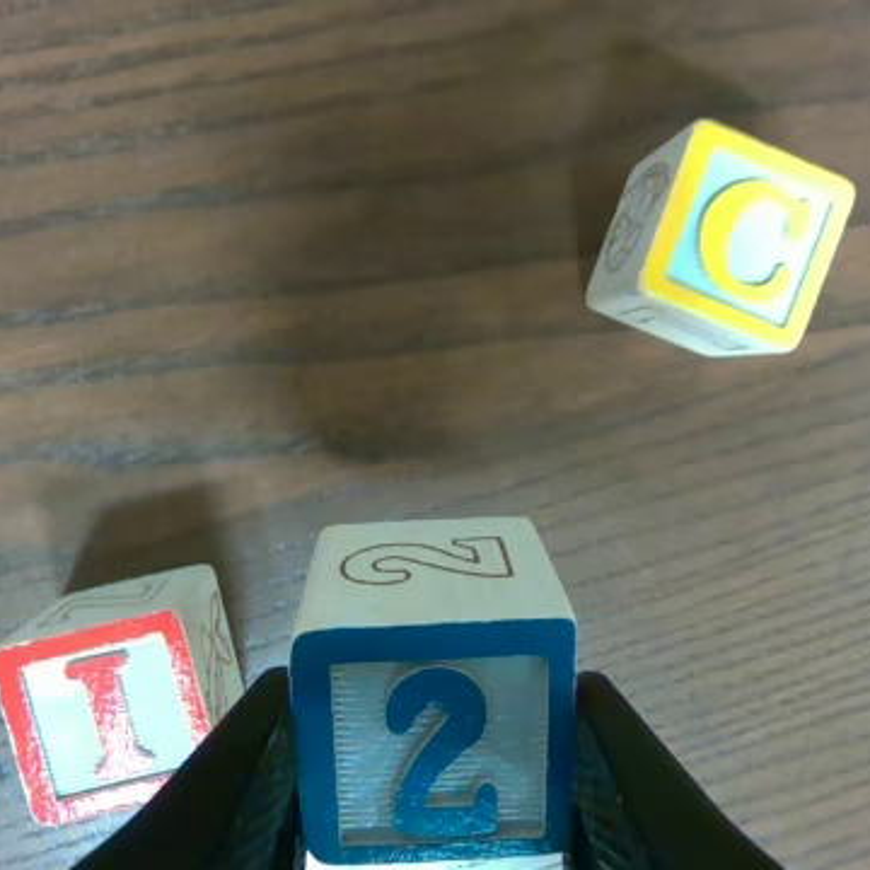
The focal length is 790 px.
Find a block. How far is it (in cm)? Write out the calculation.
Pixel: (431, 660)
Opposite edges: (291, 691), (571, 691)
Size in the image = 571 − 291 = 280 px
Physical size ≈ 2.9 cm
Distance from the camera = focal length × physical size / size in the image = 790 × 2.9 / 280 = 8.2 cm
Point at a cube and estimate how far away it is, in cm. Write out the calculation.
Pixel: (119, 687)
Opposite edges: (8, 726), (234, 664)
Size in the image = √((234 − 8)² + (726 − 664)²) = 234 px
Physical size ≈ 3.6 cm
Distance from the camera = focal length × physical size / size in the image = 790 × 3.6 / 234 = 12.2 cm
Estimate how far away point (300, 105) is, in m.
0.145
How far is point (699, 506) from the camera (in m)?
0.157
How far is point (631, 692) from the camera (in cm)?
15.9
